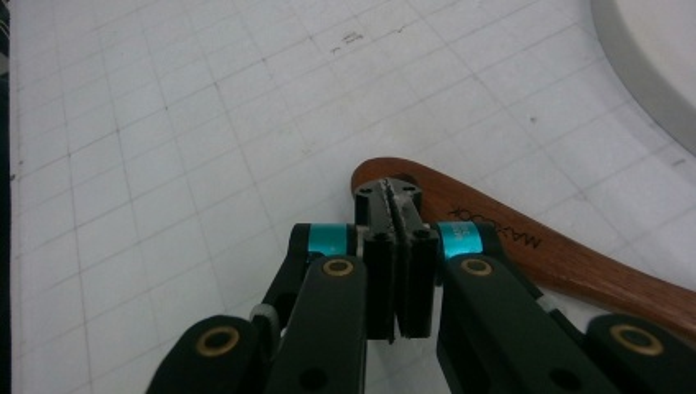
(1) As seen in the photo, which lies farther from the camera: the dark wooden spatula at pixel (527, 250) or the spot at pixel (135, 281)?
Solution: spot at pixel (135, 281)
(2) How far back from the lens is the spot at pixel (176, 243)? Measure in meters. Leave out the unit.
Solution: 0.129
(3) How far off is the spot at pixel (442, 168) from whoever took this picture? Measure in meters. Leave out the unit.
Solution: 0.125
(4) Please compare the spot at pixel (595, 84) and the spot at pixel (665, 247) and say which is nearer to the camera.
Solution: spot at pixel (665, 247)
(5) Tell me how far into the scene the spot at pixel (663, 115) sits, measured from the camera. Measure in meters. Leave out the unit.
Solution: 0.116
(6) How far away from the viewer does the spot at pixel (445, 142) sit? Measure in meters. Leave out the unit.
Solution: 0.129
